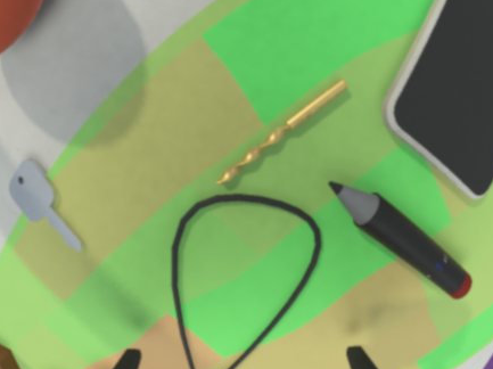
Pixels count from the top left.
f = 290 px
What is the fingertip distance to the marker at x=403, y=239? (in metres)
0.093 m.
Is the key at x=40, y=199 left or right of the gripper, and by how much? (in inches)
Left: 3.8 in.
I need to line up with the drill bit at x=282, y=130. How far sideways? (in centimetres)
Right: 1.4 cm.
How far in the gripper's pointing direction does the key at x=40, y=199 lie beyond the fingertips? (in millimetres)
9 mm.
